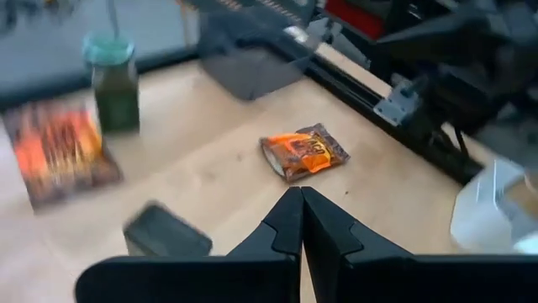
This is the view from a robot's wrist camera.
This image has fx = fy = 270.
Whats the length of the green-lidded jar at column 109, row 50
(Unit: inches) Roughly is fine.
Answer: 4in
